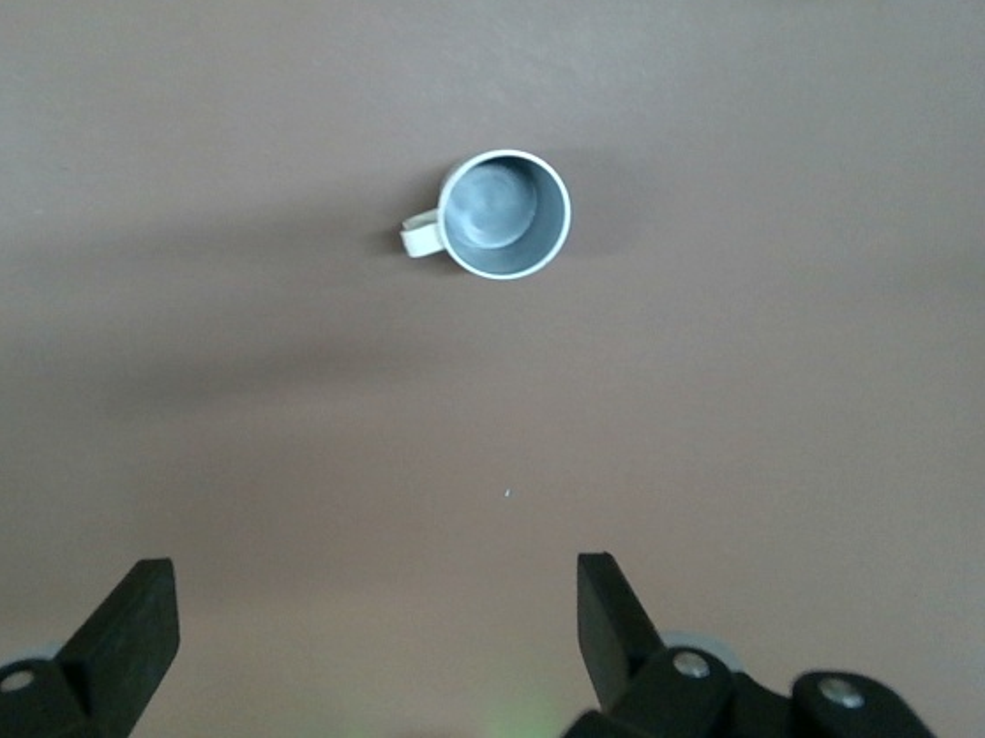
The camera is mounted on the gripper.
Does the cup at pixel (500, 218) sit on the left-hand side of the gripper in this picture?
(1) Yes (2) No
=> 2
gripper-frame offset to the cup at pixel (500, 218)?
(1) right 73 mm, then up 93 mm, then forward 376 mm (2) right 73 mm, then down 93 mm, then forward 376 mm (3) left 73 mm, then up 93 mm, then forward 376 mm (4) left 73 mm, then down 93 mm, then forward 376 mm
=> 1
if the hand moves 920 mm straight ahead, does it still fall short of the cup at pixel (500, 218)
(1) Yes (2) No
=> 2
